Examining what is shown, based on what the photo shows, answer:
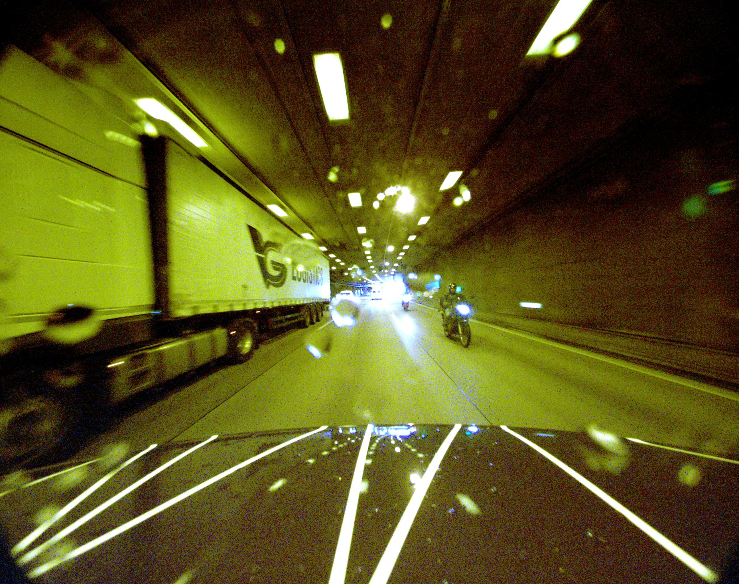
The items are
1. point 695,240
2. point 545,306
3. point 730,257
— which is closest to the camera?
point 730,257

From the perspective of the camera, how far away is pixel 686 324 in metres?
5.24

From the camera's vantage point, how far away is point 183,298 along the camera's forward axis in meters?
4.06

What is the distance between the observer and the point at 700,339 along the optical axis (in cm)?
501

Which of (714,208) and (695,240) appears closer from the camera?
(714,208)

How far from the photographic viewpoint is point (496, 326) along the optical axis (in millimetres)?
11193

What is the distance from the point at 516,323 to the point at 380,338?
19.3 feet

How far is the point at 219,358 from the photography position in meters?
5.01

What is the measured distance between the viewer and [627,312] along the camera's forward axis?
21.0 ft

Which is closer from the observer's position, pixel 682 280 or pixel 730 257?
pixel 730 257

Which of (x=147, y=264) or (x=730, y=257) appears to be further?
(x=730, y=257)

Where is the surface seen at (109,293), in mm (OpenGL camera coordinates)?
(-2947, 15, -2927)

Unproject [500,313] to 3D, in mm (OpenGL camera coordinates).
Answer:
(6517, -924, -13056)

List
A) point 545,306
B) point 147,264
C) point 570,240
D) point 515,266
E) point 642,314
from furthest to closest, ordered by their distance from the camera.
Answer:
point 515,266 → point 545,306 → point 570,240 → point 642,314 → point 147,264

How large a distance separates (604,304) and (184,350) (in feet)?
32.2

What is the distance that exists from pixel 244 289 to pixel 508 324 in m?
9.80

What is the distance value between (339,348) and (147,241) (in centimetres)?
533

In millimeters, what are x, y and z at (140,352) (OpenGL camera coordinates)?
(-2886, -724, -3257)

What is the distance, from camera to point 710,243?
4.77 meters

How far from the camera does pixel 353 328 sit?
38.9 ft

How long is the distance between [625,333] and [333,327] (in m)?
10.1

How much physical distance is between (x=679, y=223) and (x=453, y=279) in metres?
15.6

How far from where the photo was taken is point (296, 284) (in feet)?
32.4
